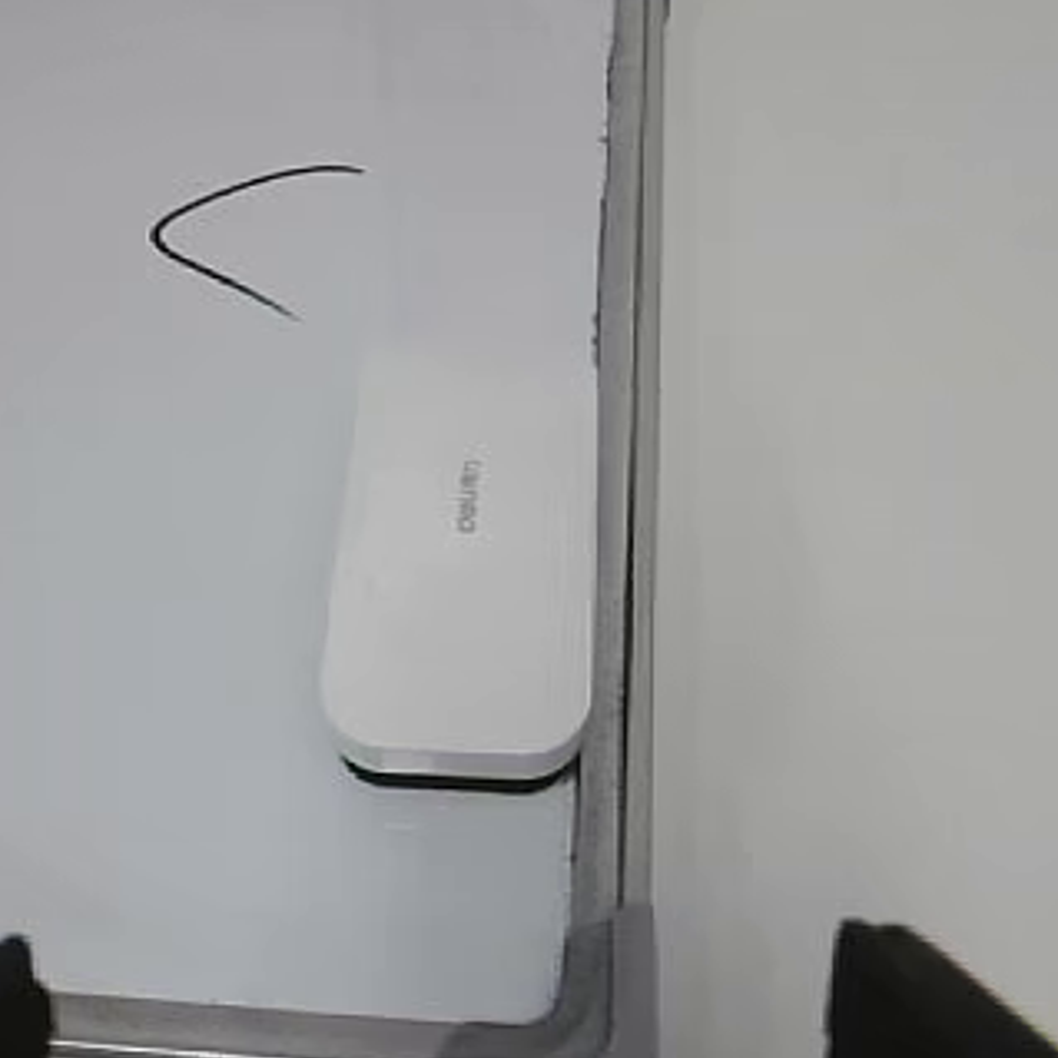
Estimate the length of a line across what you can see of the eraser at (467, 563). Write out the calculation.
Actual span ≈ 6.1 cm
Edge pixels: (336, 560), (591, 566)
Apparent span = √((591 - 336)² + (566 - 560)²) = 255 px
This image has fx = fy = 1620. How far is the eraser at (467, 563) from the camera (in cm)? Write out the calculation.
Distance from the camera = focal length × actual span / apparent span = 1620 × 6.1 / 255 = 38.8 cm
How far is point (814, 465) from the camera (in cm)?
45.3
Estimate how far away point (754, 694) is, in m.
0.41
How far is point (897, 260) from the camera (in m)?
0.50
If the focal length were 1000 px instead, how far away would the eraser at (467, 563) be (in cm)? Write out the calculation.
Distance from the camera = focal length × actual span / apparent span = 1000 × 6.1 / 255 = 23.9 cm
